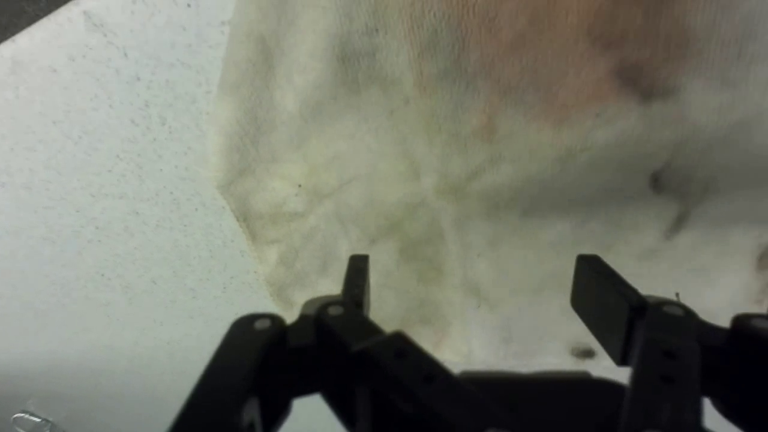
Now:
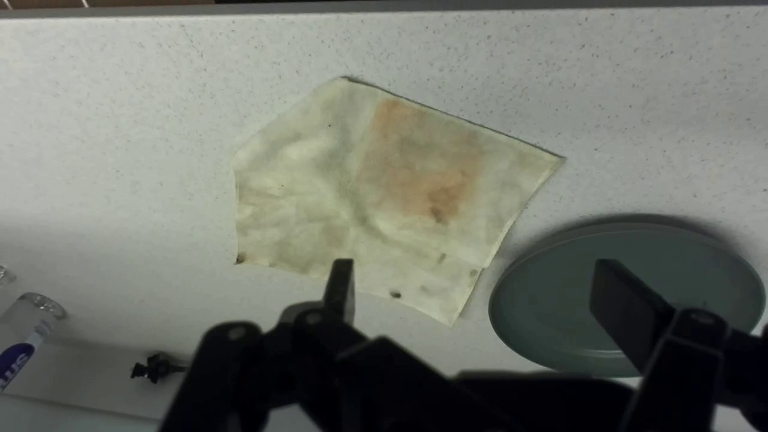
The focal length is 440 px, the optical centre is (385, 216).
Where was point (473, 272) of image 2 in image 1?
hidden
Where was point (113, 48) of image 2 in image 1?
[27, 89]
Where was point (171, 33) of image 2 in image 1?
[77, 33]
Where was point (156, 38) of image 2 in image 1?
[64, 49]
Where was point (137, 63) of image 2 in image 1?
[60, 101]
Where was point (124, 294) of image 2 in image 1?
out of view
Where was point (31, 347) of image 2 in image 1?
out of view
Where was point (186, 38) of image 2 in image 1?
[96, 32]
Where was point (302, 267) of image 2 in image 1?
hidden
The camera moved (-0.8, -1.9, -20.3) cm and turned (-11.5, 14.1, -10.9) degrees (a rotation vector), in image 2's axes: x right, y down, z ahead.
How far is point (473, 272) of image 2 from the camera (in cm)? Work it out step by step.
Same point in image 1: hidden, so can't triangulate
Estimated depth ≈ 50.6 cm
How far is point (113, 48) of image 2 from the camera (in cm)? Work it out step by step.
Same point in image 1: (27, 89)
Lens distortion: small
Corrected for the turn = (27, 89) rotated by (11.5, -14.1, 10.9) degrees = (-212, -185)
Disparity in x = -212 - 113 = -325 px
Pixels from centre = -212 - 385 = -597 px
Depth = (focal length * move right - pixels from centre * move ahead) / disparity = (440 * (-0.8) - (-597) * (-20.3)) / (-325) = (-352 - 12119.1) / (-325) = -12471.1 / (-325) = 38.4 cm
